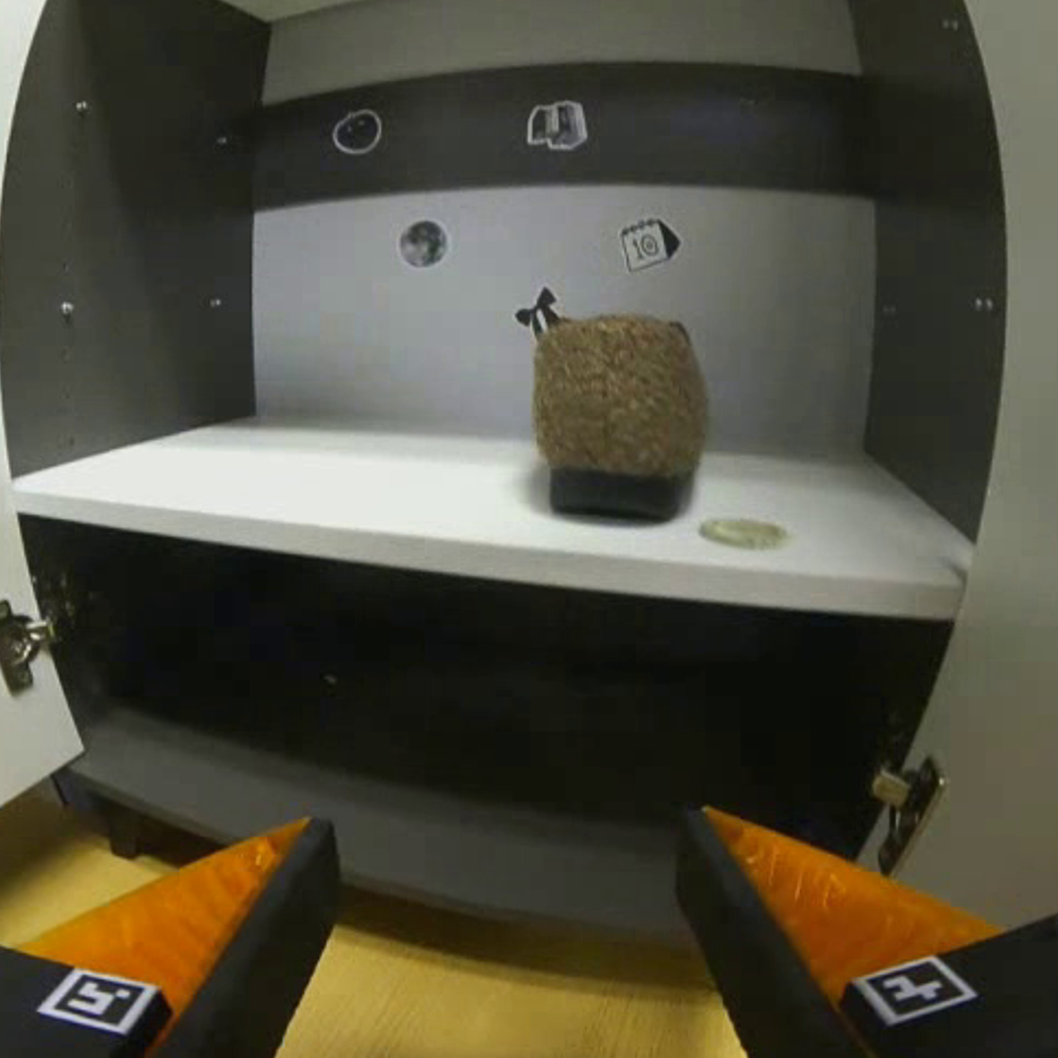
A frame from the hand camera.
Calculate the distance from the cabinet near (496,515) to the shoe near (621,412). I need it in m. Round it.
Roughly 0.07m.
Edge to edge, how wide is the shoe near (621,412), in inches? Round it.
I'd put it at 3in.
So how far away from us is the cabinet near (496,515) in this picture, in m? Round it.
The cabinet near (496,515) sits about 0.28m away.
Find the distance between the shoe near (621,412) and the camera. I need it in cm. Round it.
It's about 25cm away.
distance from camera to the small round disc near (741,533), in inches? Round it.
Roughly 10in from the viewpoint.
